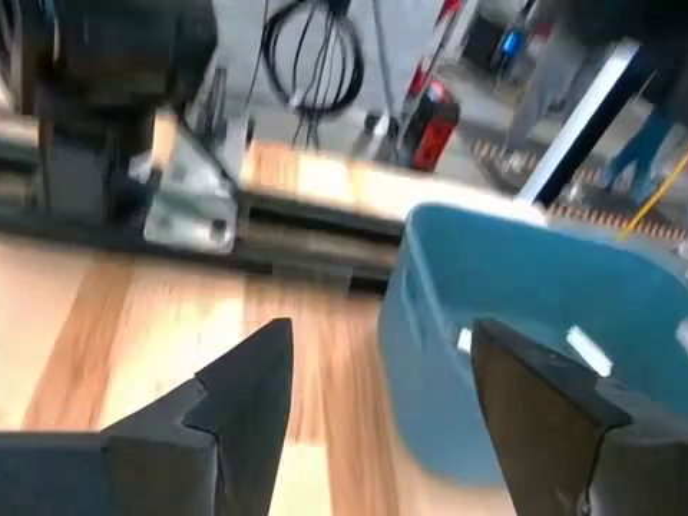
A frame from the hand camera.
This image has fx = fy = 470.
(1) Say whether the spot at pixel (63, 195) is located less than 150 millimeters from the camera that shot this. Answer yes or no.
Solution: No
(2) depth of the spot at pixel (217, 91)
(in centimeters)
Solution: 37.1 centimeters
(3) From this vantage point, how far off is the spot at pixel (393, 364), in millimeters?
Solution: 241 millimeters
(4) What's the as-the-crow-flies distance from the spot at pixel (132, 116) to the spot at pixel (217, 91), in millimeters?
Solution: 152 millimeters
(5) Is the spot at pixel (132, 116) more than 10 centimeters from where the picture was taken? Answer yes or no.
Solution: Yes
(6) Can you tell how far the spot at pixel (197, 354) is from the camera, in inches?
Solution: 9.2 inches
